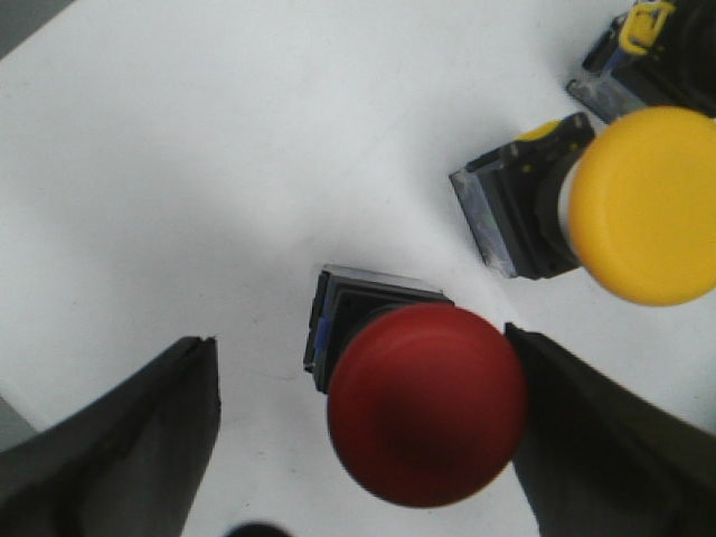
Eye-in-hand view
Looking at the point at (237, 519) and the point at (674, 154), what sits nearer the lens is the point at (674, 154).
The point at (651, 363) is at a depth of 19 cm.
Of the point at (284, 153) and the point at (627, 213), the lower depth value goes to the point at (627, 213).
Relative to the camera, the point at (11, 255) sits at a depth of 16 cm.
